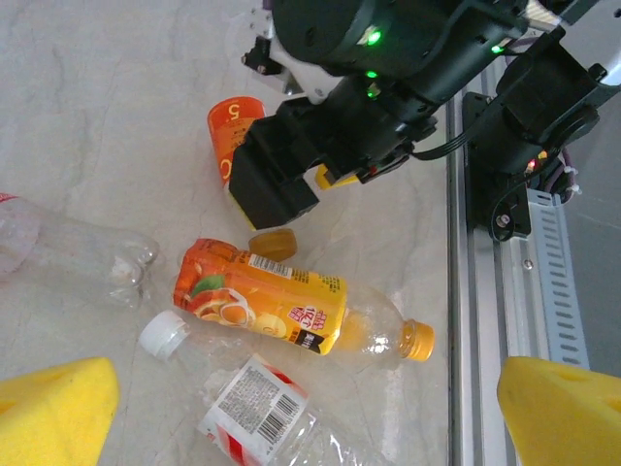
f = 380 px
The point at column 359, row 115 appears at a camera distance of 0.226 m.
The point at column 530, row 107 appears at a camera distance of 0.339 m.
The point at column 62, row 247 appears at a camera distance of 0.278 m.
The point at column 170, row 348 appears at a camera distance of 0.274 m.
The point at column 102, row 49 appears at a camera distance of 0.429 m.
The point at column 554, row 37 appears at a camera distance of 0.311 m.
